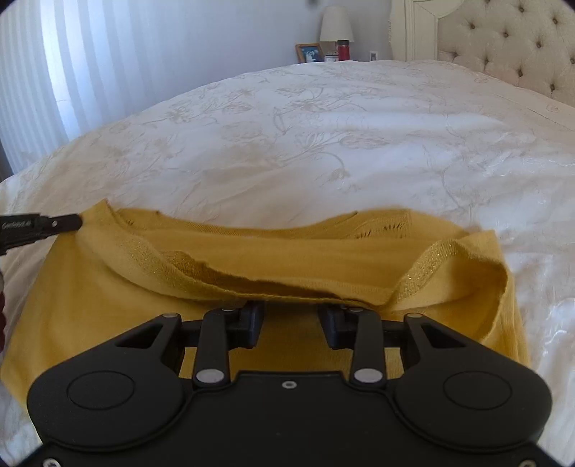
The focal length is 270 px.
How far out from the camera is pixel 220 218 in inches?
10.14

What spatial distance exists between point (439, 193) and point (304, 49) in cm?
153.8

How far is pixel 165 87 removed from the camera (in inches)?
43.18

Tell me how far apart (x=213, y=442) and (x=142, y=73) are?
145.0cm

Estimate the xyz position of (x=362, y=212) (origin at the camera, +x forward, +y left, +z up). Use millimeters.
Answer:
(239, -65, 22)

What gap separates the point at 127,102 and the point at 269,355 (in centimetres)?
139.2

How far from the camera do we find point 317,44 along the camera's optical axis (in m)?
1.333

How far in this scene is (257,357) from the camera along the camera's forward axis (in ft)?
0.442

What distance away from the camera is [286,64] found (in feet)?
4.564

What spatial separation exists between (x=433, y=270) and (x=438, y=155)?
226 mm

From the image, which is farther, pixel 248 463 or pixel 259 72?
pixel 259 72

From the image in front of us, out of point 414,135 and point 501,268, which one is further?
point 414,135

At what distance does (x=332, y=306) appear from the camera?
0.111m

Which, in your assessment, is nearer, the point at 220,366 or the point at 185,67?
the point at 220,366

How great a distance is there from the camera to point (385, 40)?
114.6 cm

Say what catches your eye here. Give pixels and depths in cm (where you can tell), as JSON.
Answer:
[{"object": "lamp", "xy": [336, 25], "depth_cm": 115.5}, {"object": "white bedspread", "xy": [323, 143], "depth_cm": 32.8}, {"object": "tufted headboard", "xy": [503, 39]}]

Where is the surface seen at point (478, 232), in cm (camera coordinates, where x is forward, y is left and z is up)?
(21.0, -17.8, 0.4)

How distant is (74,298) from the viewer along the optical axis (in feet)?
0.523
